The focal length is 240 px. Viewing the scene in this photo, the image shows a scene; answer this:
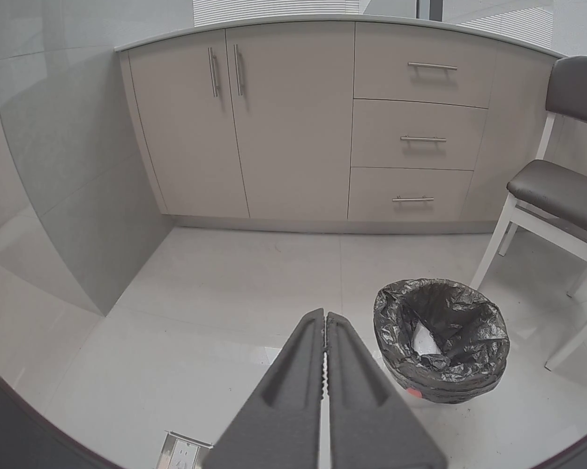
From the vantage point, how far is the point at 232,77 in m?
0.62

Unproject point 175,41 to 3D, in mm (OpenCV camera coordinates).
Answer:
(-387, -569, 561)

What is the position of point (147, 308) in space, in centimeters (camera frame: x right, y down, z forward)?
(-49.0, 26.2, 76.1)

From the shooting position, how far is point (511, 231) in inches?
28.50

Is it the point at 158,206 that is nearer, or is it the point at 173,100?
the point at 173,100

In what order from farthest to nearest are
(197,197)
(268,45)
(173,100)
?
(197,197) > (173,100) > (268,45)

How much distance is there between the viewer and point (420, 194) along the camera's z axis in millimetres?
781

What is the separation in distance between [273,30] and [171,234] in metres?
0.93

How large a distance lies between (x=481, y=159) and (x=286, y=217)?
2.445 ft

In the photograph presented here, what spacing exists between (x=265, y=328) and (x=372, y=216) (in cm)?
53.3

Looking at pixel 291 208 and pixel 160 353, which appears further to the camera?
pixel 291 208

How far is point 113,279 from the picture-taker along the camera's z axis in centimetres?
75.9

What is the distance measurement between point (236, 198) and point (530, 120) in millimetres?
1117

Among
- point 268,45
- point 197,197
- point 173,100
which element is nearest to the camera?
point 268,45

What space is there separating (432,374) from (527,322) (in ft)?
1.90

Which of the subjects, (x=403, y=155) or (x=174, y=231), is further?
(x=174, y=231)

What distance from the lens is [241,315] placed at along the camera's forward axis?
2.435 feet

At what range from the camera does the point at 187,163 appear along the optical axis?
83.1 centimetres

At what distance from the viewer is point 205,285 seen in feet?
2.77

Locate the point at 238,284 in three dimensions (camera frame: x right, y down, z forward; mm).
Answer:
(-189, 173, 841)

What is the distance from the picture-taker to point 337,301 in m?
0.76

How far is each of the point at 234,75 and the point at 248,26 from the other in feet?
0.50

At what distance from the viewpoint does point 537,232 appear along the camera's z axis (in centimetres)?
38.7
